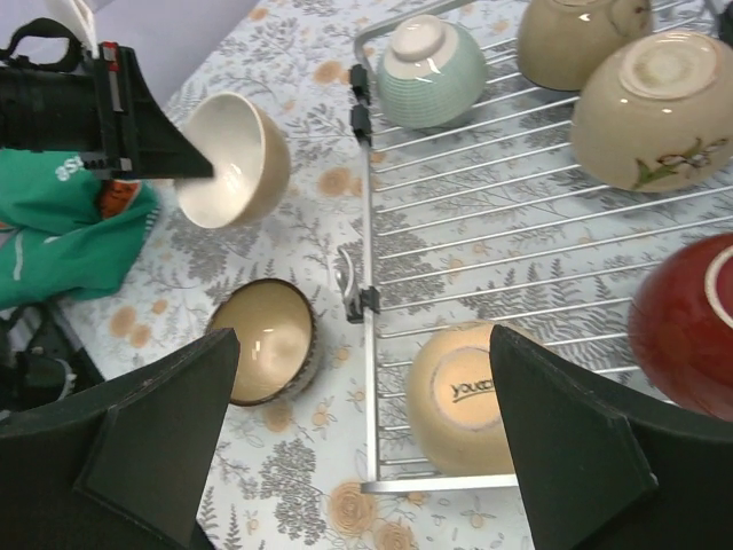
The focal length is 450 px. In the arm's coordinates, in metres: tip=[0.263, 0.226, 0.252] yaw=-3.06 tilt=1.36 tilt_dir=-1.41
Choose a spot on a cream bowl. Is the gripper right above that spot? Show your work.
Cream bowl: at (454, 417)
Spot straight below the gripper: (445, 410)
Offset right in the image: about 0.005 m
Offset up in the image: about -0.004 m
Image right, in the arm's axes = (cos(yaw), sin(yaw)) = (cos(-3.06), sin(-3.06)) = (-0.997, -0.082)
Image up, in the arm's axes = (-sin(yaw), cos(yaw)) = (0.082, -0.997)
Move = offset right * image right + offset up * image up = 0.005 * (-0.997, -0.082) + (-0.004) * (0.082, -0.997) = (-0.005, 0.004) m
Goal = tip + move = (0.263, 0.226) + (-0.005, 0.004) = (0.258, 0.230) m
Distance to move = sqrt((-0.005)^2 + 0.004^2) = 0.006 m
Lined up (within 0.02 m)? 0.006 < 0.02, so yes
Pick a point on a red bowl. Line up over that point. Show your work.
Red bowl: at (680, 315)
Spot straight below the gripper: (445, 410)
Offset right in the image: about 0.132 m
Offset up in the image: about 0.044 m
Image right, in the arm's axes = (cos(yaw), sin(yaw)) = (cos(-3.06), sin(-3.06)) = (-0.997, -0.082)
Image up, in the arm's axes = (-sin(yaw), cos(yaw)) = (0.082, -0.997)
Move = offset right * image right + offset up * image up = 0.132 * (-0.997, -0.082) + 0.044 * (0.082, -0.997) = (-0.128, -0.055) m
Goal = tip + move = (0.263, 0.226) + (-0.128, -0.055) = (0.135, 0.171) m
Distance to move = sqrt((-0.128)^2 + (-0.055)^2) = 0.139 m
Lined up to begin with (within 0.02 m)? 0.139 >= 0.02, so no
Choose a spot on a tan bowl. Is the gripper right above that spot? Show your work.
Tan bowl: at (653, 119)
Spot straight below the gripper: (445, 410)
Offset right in the image: about 0.152 m
Offset up in the image: about 0.176 m
Image right, in the arm's axes = (cos(yaw), sin(yaw)) = (cos(-3.06), sin(-3.06)) = (-0.997, -0.082)
Image up, in the arm's axes = (-sin(yaw), cos(yaw)) = (0.082, -0.997)
Move = offset right * image right + offset up * image up = 0.152 * (-0.997, -0.082) + 0.176 * (0.082, -0.997) = (-0.137, -0.188) m
Goal = tip + move = (0.263, 0.226) + (-0.137, -0.188) = (0.126, 0.038) m
Distance to move = sqrt((-0.137)^2 + (-0.188)^2) = 0.233 m
Lined up (within 0.02 m)? 0.233 >= 0.02, so no
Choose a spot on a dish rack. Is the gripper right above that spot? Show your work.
Dish rack: at (487, 226)
Spot straight below the gripper: (445, 410)
Offset right in the image: about 0.032 m
Offset up in the image: about 0.183 m
Image right, in the arm's axes = (cos(yaw), sin(yaw)) = (cos(-3.06), sin(-3.06)) = (-0.997, -0.082)
Image up, in the arm's axes = (-sin(yaw), cos(yaw)) = (0.082, -0.997)
Move = offset right * image right + offset up * image up = 0.032 * (-0.997, -0.082) + 0.183 * (0.082, -0.997) = (-0.017, -0.185) m
Goal = tip + move = (0.263, 0.226) + (-0.017, -0.185) = (0.246, 0.041) m
Distance to move = sqrt((-0.017)^2 + (-0.185)^2) = 0.186 m
Lined up (within 0.02 m)? 0.186 >= 0.02, so no
